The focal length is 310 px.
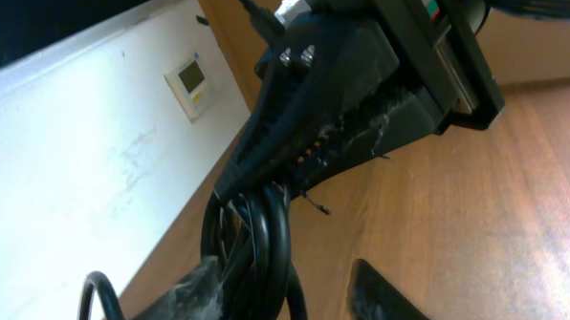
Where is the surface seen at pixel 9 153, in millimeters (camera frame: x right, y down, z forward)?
(-391, -10, 444)

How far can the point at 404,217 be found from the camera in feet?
1.634

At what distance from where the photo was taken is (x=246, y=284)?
99mm

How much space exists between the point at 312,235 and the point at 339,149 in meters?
0.447

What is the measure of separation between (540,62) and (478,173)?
0.333m

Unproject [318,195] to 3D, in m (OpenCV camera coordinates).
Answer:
(0.067, 0.069, 0.606)

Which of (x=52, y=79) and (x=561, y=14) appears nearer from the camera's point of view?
(x=561, y=14)

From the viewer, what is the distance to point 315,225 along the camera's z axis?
0.549m

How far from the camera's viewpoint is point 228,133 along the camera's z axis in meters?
0.889

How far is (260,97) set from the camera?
134mm

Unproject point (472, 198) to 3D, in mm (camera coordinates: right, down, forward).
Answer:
(298, 60, 482)

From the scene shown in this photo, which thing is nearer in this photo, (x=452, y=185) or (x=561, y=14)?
(x=561, y=14)

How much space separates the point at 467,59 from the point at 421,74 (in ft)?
0.079

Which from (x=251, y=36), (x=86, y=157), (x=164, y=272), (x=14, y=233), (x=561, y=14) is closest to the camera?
(x=561, y=14)

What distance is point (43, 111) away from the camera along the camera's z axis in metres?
0.485

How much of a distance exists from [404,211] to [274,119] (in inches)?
17.60

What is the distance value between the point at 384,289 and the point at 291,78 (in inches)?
3.49

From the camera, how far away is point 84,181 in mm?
531

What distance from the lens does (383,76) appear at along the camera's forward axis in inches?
3.86

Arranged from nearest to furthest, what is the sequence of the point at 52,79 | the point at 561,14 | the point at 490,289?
the point at 561,14, the point at 490,289, the point at 52,79

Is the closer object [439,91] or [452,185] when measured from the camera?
[439,91]

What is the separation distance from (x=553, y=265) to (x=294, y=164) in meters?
0.435

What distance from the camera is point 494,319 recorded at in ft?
1.133
